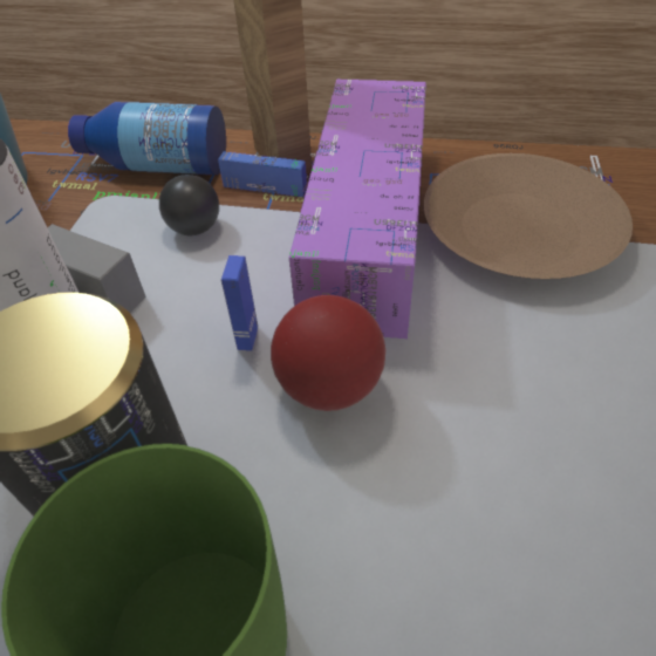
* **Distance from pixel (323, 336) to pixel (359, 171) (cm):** 13.7
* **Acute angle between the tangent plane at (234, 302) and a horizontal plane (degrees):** 90
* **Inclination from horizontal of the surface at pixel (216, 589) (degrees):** 0
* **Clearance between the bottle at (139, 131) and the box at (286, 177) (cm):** 0.8
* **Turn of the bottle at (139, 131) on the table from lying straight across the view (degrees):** 8
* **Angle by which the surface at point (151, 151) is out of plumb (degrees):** 8
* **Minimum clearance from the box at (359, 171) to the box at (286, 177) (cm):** 1.8
